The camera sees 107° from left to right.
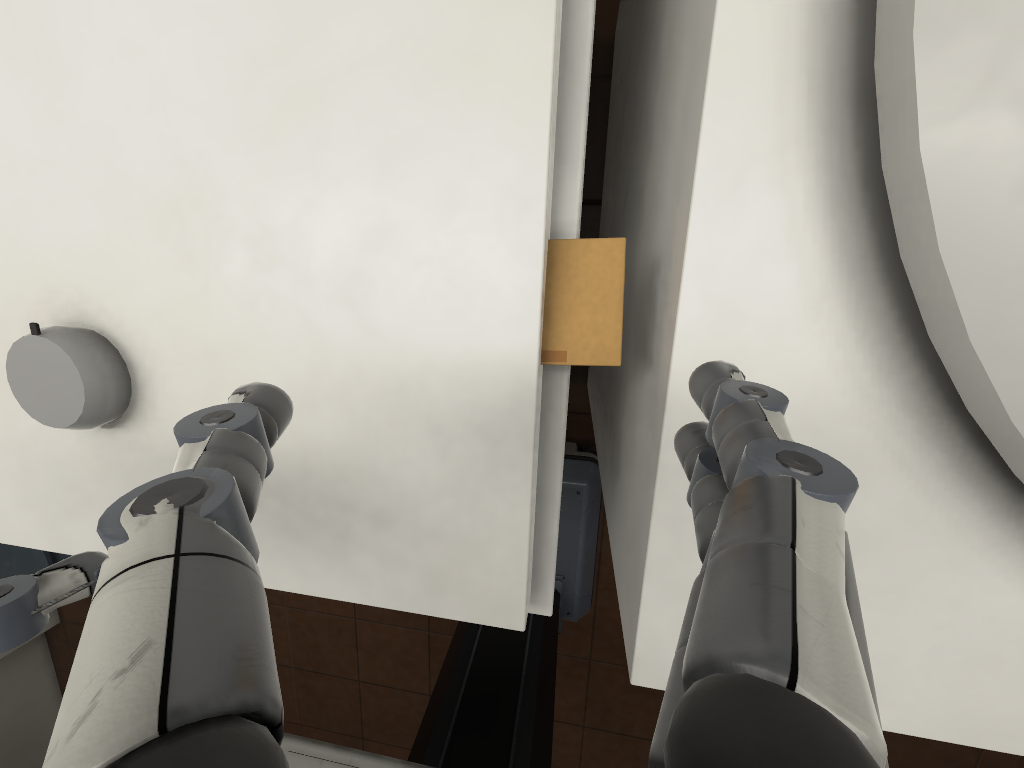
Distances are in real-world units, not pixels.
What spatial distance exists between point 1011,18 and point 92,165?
50.1 centimetres

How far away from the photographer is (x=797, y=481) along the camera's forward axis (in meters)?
0.065

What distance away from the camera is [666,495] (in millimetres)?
244

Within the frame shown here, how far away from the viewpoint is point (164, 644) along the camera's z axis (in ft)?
0.154

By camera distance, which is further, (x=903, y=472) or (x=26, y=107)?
(x=26, y=107)

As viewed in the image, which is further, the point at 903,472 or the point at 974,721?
the point at 974,721

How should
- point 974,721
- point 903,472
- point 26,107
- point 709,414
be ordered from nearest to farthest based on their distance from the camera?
point 709,414
point 903,472
point 974,721
point 26,107

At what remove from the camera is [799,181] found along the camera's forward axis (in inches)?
7.78

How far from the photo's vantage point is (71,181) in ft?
0.913

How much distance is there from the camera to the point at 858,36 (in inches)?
7.16

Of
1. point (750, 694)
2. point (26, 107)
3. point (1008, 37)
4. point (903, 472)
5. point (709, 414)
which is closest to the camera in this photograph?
point (750, 694)

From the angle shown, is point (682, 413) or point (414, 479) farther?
point (414, 479)

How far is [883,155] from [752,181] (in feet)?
0.166

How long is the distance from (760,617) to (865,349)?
23.9 centimetres

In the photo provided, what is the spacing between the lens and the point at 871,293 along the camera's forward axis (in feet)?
0.665

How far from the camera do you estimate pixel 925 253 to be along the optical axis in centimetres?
16.8

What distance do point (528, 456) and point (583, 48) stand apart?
27.0 centimetres

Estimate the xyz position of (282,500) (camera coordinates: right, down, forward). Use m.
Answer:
(-0.186, 0.095, 0.307)

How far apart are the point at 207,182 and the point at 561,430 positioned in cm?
30.8

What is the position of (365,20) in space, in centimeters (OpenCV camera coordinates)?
(-8.7, -21.6, 22.4)

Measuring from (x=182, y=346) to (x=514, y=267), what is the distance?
26.5 cm

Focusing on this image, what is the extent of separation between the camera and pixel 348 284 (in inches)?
10.23

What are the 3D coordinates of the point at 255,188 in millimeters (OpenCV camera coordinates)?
(-174, -133, 257)
